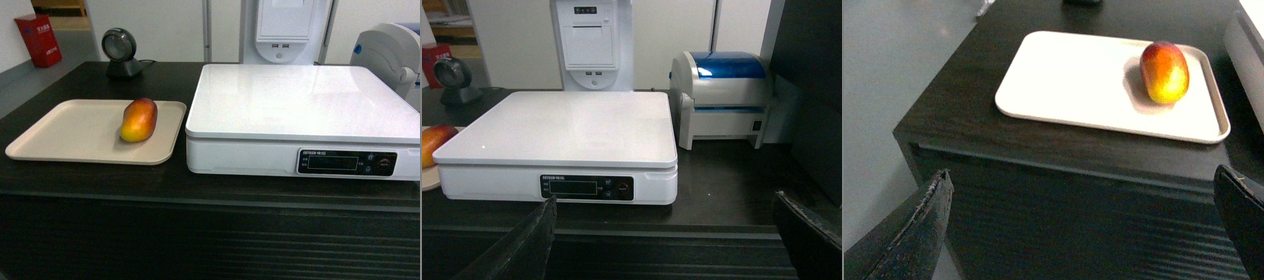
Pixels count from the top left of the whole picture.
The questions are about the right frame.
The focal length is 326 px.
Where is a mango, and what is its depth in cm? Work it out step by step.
Pixel: (1164, 71)
Opposite edges: (1143, 79), (1187, 66)
Span in the image = sqrt((1187 - 1143)**2 + (79 - 66)**2) = 46 px
Real span ~ 5.9 cm
Depth = focal length * real span / span in the image = 326 * 5.9 / 46 = 41.8 cm
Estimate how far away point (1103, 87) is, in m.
0.474
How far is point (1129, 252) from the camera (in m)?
0.463
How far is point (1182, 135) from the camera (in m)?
0.393
